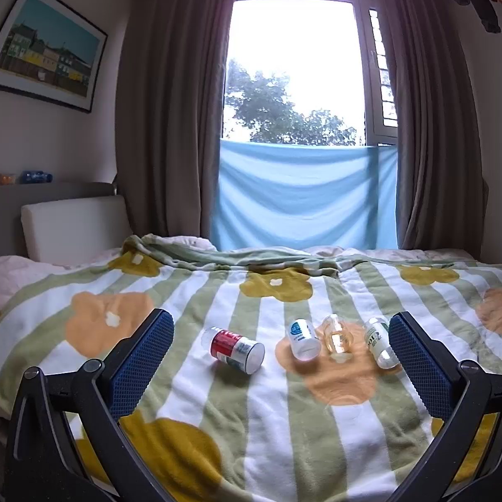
### If a cloth is pulled across the picture starting from the left edge, which gets covered first: the green-labelled cup @ (379, 342) or the blue-labelled cup @ (303, 339)?
the blue-labelled cup

### Which direction, left or right, must x grow across the image so that the green-labelled cup @ (379, 342) gets a smaller x than the blue-labelled cup @ (303, 339)?
left

### A person stands in front of the camera, facing it. Which of their hands, right or left, is nearer to the white headboard cushion @ (74, 224)?
right

### If the image were cropped to keep only x < width / 2, would the part of the white headboard cushion @ (74, 224) be cut out?
no

